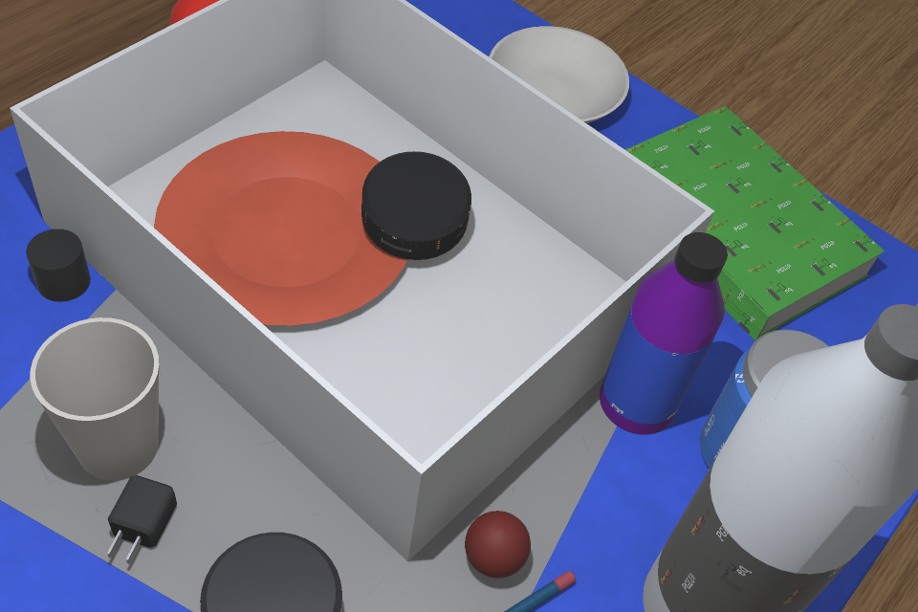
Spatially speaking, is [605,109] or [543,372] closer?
[543,372]

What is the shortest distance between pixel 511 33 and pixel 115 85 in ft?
1.218

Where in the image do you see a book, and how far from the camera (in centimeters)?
(761, 221), 88.8 centimeters

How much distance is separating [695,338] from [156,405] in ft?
1.141

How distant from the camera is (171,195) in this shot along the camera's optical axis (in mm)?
861

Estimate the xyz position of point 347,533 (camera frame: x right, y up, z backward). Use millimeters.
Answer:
(-74, -151, -721)

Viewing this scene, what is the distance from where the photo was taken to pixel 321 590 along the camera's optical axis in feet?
2.161

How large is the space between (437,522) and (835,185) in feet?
5.967

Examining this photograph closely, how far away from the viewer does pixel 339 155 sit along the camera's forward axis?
2.981 ft

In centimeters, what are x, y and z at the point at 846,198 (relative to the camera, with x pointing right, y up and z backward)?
(81.2, 22.5, -227.1)

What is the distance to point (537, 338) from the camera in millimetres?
830

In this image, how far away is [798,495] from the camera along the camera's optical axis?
1.692 ft

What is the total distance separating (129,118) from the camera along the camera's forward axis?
0.848 metres

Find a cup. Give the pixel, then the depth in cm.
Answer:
(101, 384), 72.8 cm

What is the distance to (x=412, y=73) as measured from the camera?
0.915 metres

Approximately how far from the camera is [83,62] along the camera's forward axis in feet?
3.585

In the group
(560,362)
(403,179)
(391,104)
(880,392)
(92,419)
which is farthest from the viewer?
(391,104)

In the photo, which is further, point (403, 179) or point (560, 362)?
point (403, 179)

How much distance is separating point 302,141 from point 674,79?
5.555 feet
